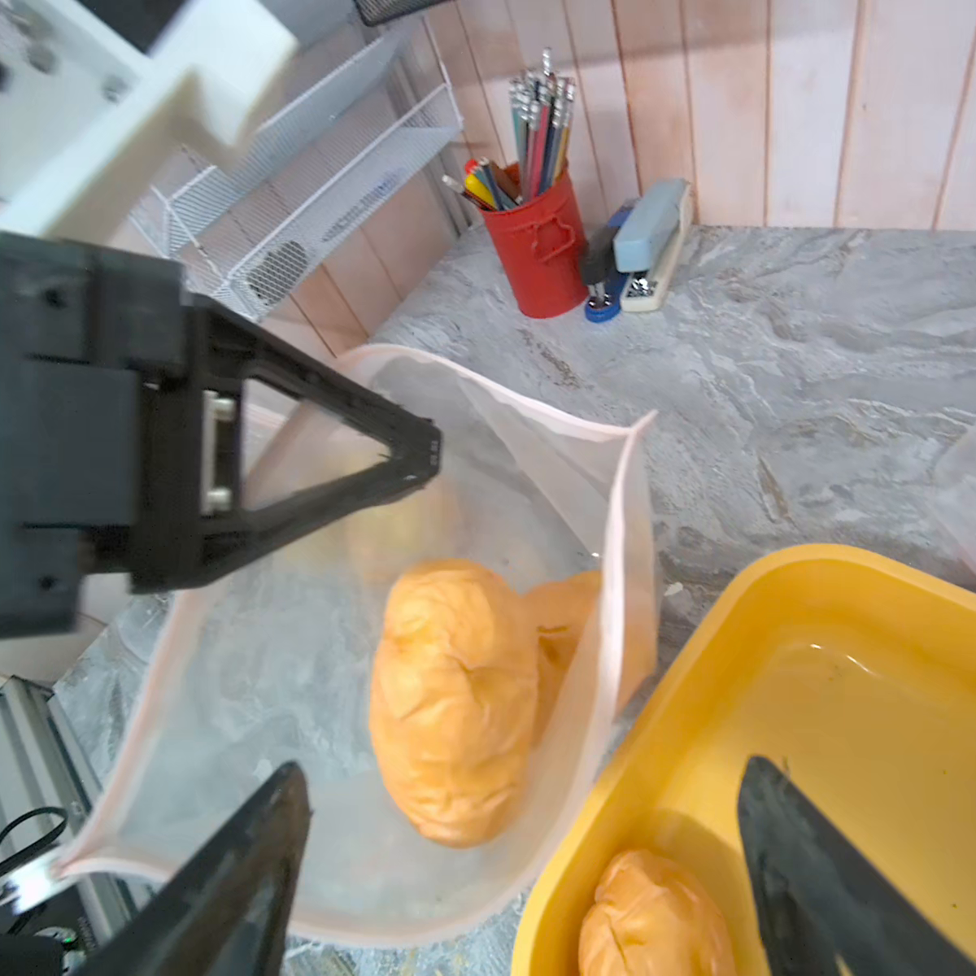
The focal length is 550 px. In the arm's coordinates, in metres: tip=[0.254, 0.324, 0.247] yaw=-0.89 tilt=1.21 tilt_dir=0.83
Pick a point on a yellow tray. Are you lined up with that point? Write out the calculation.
Yellow tray: at (968, 734)
Spot straight below the gripper: (687, 911)
Gap right in the image ≈ 0.137 m
Gap up in the image ≈ 0.066 m
Image right, in the arm's axes = (cos(yaw), sin(yaw)) = (cos(-0.89), sin(-0.89)) = (0.629, -0.777)
Image up, in the arm's axes = (-sin(yaw), cos(yaw)) = (0.777, 0.629)
Move = gap right × image right + gap up × image up = 0.137 × (0.629, -0.777) + 0.066 × (0.777, 0.629) = (0.137, -0.065) m
New position = tip + move = (0.254, 0.324) + (0.137, -0.065) = (0.391, 0.259) m
Length of the move = √(0.137² + (-0.065)²) = 0.152 m
Lined up (within 0.02 m)? 0.152 ≥ 0.02, so no
